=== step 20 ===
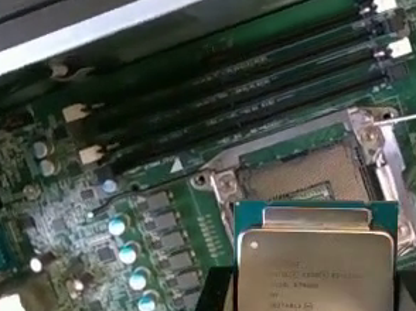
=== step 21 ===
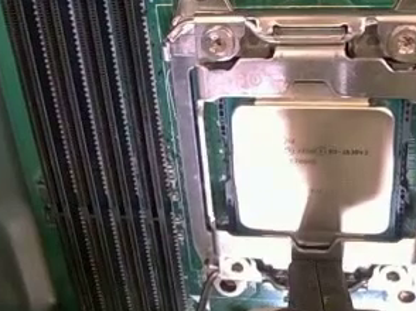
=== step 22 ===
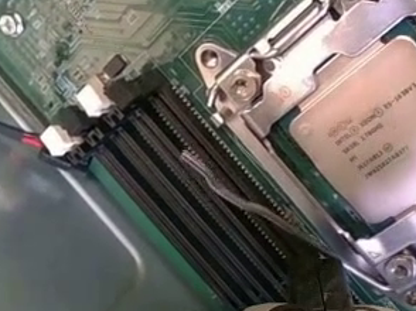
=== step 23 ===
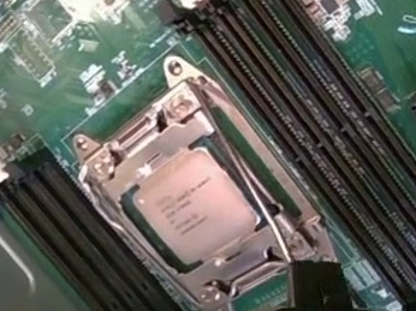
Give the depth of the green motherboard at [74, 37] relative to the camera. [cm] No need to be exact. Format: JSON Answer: {"estimate_cm": 22}
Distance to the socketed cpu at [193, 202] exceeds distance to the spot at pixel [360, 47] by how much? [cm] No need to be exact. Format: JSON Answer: {"estimate_cm": 4}
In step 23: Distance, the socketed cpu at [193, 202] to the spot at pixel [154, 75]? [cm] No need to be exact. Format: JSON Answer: {"estimate_cm": 5}
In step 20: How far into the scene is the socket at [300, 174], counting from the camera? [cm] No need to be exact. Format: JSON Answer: {"estimate_cm": 26}
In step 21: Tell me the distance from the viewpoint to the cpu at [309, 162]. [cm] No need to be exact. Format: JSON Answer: {"estimate_cm": 15}
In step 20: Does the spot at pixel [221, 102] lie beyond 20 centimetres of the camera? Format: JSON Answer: {"estimate": true}
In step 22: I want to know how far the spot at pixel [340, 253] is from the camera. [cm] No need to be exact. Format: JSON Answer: {"estimate_cm": 17}
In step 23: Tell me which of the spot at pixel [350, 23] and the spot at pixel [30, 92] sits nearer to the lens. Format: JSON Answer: {"estimate": "spot at pixel [350, 23]"}
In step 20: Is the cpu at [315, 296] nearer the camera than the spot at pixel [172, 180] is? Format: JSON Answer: {"estimate": true}
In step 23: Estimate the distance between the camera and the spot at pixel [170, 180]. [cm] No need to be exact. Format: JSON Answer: {"estimate_cm": 22}
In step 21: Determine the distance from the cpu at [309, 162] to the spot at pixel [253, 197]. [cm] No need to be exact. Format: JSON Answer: {"estimate_cm": 2}
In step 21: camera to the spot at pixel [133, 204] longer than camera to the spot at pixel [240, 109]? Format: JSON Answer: {"estimate": true}
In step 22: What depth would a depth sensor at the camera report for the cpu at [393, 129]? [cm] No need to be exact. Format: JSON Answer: {"estimate_cm": 14}
